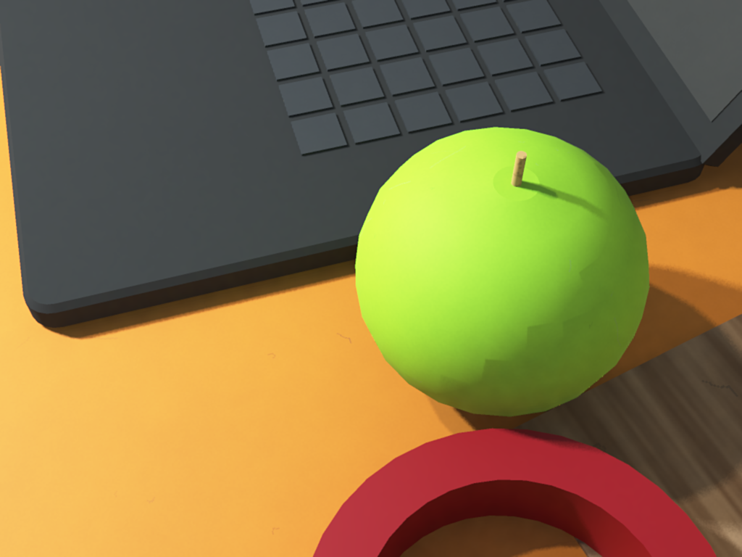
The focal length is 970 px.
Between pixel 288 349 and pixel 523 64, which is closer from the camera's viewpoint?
pixel 288 349

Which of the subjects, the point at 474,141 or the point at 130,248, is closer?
the point at 474,141

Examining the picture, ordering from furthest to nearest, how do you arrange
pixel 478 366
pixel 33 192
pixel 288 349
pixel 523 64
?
pixel 523 64 → pixel 33 192 → pixel 288 349 → pixel 478 366

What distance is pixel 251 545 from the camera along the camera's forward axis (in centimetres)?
26.2

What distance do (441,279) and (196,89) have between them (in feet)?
0.508

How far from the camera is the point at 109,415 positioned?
28.5cm

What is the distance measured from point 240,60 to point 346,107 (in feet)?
0.151

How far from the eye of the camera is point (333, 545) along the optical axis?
0.776 ft

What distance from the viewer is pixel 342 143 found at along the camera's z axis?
1.088 feet

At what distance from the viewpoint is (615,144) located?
1.093 feet

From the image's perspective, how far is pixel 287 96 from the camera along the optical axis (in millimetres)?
345

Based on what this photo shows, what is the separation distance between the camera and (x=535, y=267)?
0.230 meters

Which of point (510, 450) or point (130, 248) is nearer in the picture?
point (510, 450)

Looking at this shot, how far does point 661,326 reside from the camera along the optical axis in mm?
304

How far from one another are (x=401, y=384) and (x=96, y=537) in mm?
96

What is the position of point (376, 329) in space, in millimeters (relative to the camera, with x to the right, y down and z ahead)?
(1, 14, 256)

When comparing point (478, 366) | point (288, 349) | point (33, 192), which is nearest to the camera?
point (478, 366)

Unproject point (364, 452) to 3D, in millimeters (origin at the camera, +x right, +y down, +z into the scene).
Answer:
(-2, 50, 279)

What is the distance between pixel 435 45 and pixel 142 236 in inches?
5.21

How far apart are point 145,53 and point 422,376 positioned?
7.16 inches

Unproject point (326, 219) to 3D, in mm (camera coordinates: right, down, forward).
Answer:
(-14, -19, 313)

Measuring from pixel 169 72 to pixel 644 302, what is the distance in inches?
7.64

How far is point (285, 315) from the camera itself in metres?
0.306
